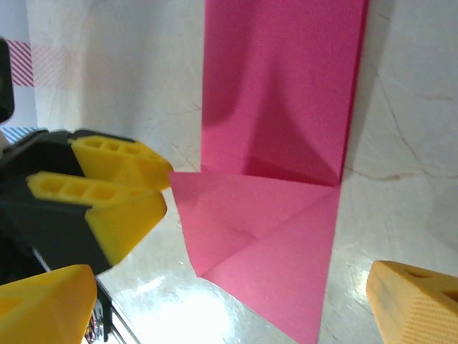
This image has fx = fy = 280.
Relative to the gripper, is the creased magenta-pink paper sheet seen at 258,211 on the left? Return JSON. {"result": false}
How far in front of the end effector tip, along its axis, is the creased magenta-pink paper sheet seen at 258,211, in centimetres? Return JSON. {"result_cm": 6.7}
